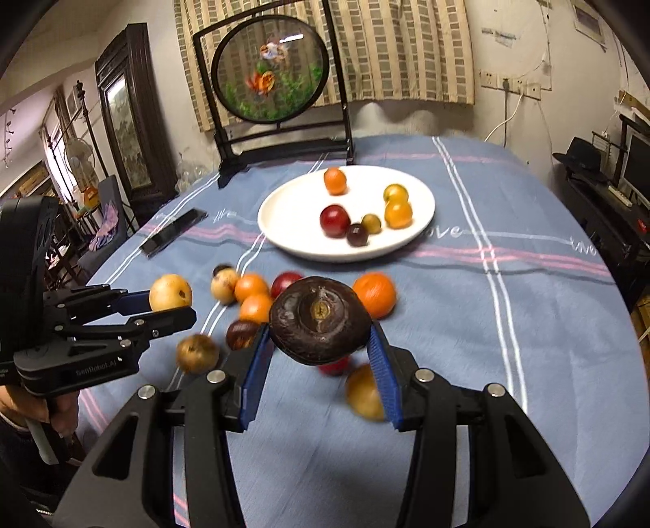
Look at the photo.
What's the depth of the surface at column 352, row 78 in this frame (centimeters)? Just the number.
87.1
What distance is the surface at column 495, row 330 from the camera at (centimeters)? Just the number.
18.5
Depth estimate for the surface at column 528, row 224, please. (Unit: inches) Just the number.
10.6
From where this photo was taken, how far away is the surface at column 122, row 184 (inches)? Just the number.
57.1
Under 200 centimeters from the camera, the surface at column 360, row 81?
Yes.
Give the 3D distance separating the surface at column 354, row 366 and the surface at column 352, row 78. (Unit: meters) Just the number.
1.138
